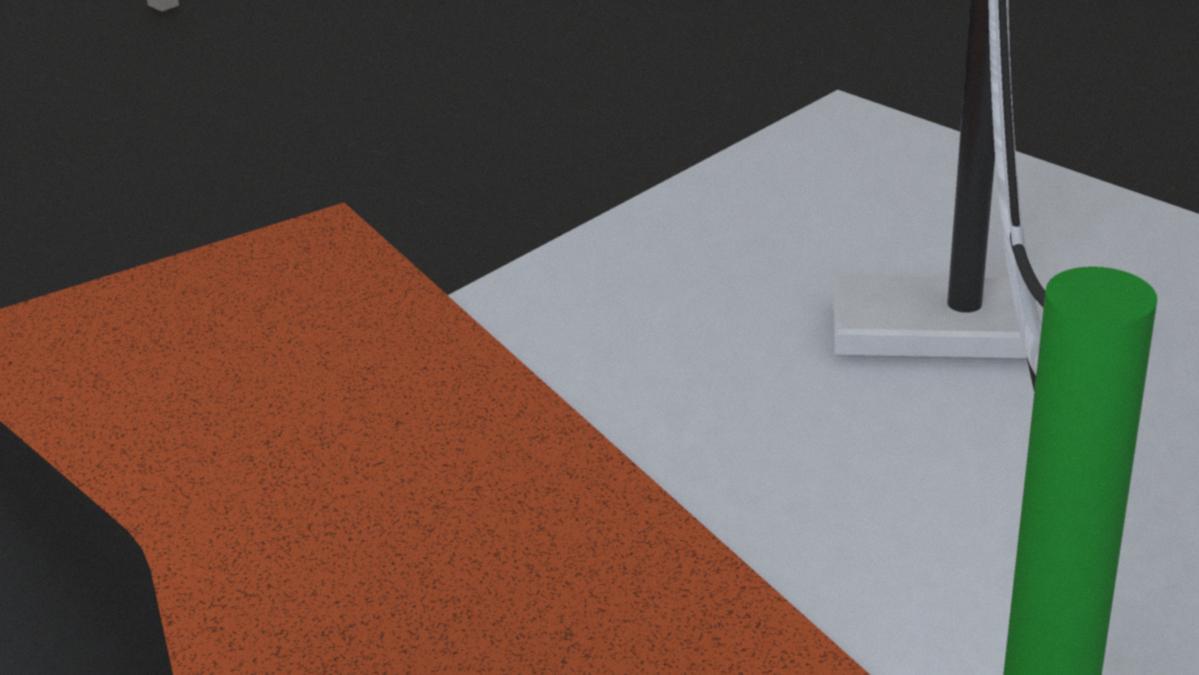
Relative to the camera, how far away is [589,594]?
0.731 metres

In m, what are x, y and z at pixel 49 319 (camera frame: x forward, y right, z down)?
(0.922, -0.275, -0.009)

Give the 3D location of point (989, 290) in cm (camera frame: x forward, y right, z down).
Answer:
(88.5, 18.7, -2.2)

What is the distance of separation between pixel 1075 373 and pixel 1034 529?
5.9 centimetres

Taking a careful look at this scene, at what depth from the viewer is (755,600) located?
2.377 ft

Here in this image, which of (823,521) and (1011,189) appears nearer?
(1011,189)

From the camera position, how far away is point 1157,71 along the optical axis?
2.551 meters

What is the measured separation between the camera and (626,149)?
240.9 centimetres

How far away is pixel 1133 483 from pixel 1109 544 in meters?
0.256

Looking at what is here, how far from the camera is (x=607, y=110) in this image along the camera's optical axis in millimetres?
2511

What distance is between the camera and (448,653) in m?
0.705

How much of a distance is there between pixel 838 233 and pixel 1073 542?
1.481 ft

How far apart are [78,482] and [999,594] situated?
0.396 meters

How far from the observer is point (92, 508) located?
0.381m

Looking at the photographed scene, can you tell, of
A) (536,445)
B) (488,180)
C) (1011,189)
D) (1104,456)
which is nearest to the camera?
(1104,456)

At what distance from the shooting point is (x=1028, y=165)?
1027 mm

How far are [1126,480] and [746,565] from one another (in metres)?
0.239

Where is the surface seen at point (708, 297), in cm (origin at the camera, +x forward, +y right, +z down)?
(92.0, 5.5, -2.0)

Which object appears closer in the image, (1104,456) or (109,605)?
(109,605)

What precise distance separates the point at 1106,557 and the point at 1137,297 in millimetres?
83

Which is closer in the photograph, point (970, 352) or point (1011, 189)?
point (1011, 189)

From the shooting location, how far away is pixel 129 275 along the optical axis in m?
0.957

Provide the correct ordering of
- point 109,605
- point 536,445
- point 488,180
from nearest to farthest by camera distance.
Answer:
point 109,605 → point 536,445 → point 488,180
